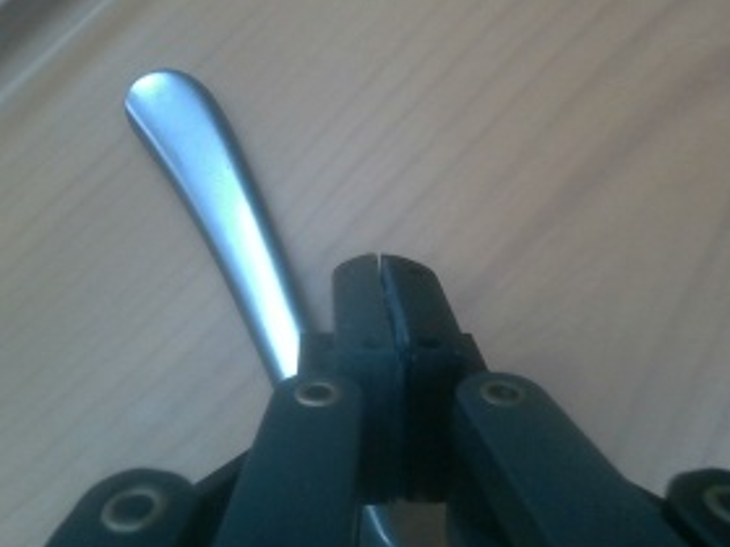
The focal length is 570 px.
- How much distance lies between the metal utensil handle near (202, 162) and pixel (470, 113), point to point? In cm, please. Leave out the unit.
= 6.1
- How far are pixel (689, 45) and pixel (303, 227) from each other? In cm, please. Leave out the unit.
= 10.0
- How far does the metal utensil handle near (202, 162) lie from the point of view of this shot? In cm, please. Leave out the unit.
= 12.0
